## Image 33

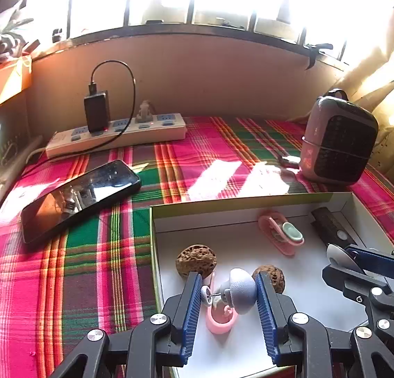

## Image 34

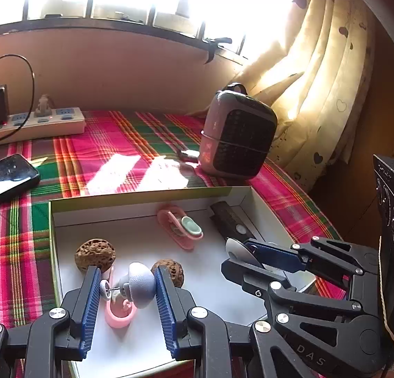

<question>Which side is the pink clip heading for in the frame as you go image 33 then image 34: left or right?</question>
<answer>Left.</answer>
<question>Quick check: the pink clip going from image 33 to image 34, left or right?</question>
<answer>Left.</answer>
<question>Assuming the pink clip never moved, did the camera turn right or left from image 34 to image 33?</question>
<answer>Left.</answer>
